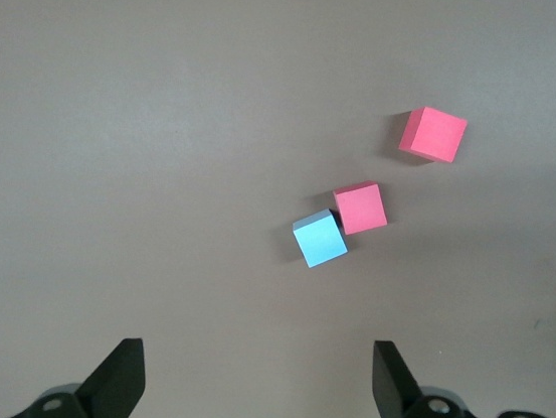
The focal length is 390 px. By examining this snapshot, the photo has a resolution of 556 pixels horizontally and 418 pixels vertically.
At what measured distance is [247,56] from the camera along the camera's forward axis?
22.77 inches

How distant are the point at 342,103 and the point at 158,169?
0.30 meters

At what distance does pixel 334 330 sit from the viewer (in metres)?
0.64

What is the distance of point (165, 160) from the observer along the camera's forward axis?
60.4 centimetres

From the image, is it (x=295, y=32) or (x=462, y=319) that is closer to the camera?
(x=295, y=32)

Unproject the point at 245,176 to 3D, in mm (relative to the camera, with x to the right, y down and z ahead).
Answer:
(-50, -49, 605)

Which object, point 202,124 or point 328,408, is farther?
point 328,408

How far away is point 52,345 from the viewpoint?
65.7cm

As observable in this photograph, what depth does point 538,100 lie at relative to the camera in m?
0.57

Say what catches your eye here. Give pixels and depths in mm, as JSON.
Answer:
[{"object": "red cube", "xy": [360, 207], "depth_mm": 546}, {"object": "loose light blue cube", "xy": [320, 241], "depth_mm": 555}]

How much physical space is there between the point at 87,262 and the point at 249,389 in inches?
13.49

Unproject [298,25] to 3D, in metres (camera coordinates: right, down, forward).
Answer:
(0.029, -0.267, 0.570)

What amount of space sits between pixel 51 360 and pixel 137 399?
0.64 metres

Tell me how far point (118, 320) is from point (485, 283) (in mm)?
604

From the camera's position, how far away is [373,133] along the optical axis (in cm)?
58.9

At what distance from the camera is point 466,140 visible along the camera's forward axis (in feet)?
1.92

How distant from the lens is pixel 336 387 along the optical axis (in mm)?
652

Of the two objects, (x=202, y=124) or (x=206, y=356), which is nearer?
(x=202, y=124)
